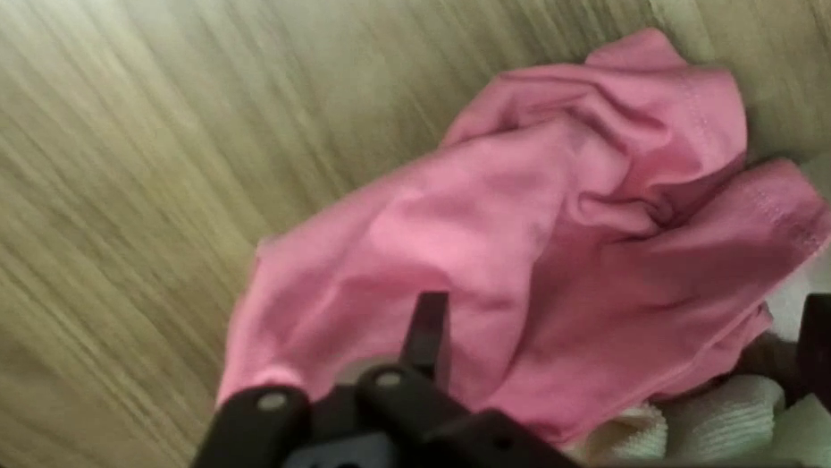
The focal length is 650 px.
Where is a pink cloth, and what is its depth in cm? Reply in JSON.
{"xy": [597, 233], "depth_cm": 21.8}
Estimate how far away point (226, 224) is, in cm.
22.0
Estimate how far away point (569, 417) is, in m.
0.200
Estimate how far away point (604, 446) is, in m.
0.204
